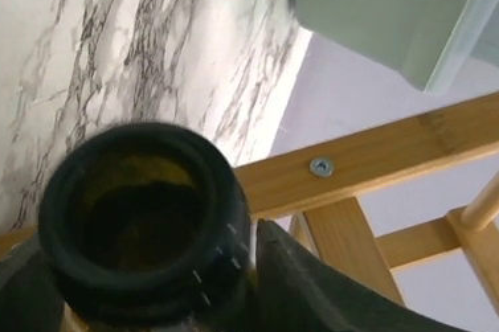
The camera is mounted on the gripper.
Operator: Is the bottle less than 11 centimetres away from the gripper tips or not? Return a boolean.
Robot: True
